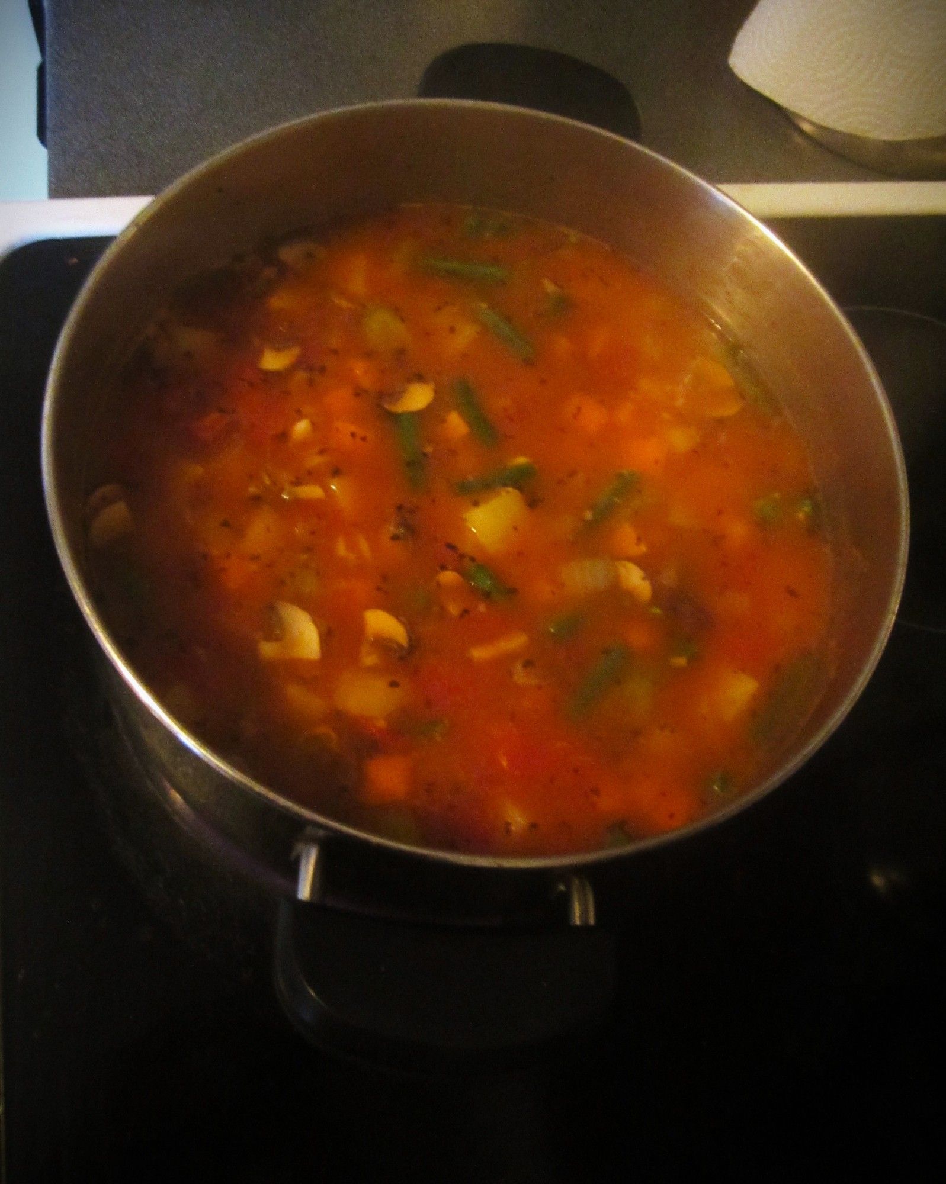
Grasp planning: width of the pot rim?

22.0 centimetres

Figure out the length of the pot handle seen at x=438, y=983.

9.2 centimetres

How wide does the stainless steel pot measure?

25.9 centimetres

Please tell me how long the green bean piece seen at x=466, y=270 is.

3.0 centimetres

